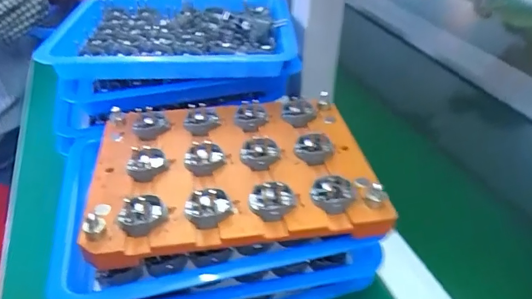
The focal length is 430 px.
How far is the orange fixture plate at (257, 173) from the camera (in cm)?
29.8
